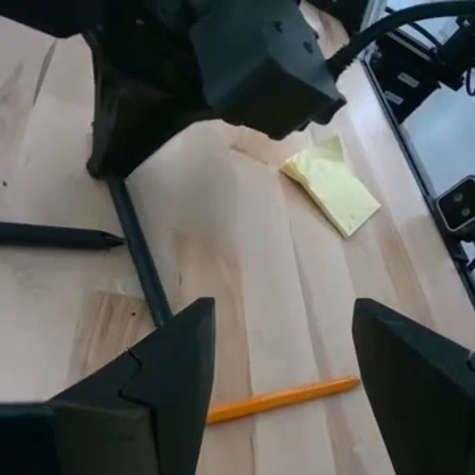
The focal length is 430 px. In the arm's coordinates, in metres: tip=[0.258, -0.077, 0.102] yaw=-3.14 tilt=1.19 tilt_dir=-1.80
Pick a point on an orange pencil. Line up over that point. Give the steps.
Orange pencil: at (283, 395)
Spot straight below the gripper: (141, 447)
Error right in the picture ≈ 0.065 m
Error up in the picture ≈ 0.033 m
Picture right, in the arm's axes = (cos(yaw), sin(yaw)) = (cos(-3.14), sin(-3.14)) = (-1.000, -0.002)
Picture up, in the arm's axes = (-sin(yaw), cos(yaw)) = (0.002, -1.000)
Move = error right · picture right + error up · picture up = 0.065 · (-1.000, -0.002) + 0.033 · (0.002, -1.000) = (-0.065, -0.033) m
Goal = tip + move = (0.258, -0.077) + (-0.065, -0.033) = (0.193, -0.110) m
Length of the move = √((-0.065)² + (-0.033)²) = 0.073 m
Lined up to begin with (within 0.02 m)? 0.073 ≥ 0.02, so no
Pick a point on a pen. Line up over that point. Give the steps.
Pen: at (139, 264)
Spot straight below the gripper: (141, 447)
Error right in the picture ≈ -0.020 m
Error up in the picture ≈ 0.083 m
Picture right, in the arm's axes = (cos(yaw), sin(yaw)) = (cos(-3.14), sin(-3.14)) = (-1.000, -0.002)
Picture up, in the arm's axes = (-sin(yaw), cos(yaw)) = (0.002, -1.000)
Move = error right · picture right + error up · picture up = -0.020 · (-1.000, -0.002) + 0.083 · (0.002, -1.000) = (0.020, -0.083) m
Goal = tip + move = (0.258, -0.077) + (0.020, -0.083) = (0.278, -0.160) m
Length of the move = √(0.020² + (-0.083)²) = 0.085 m
Lined up to begin with (within 0.02 m)? 0.085 ≥ 0.02, so no
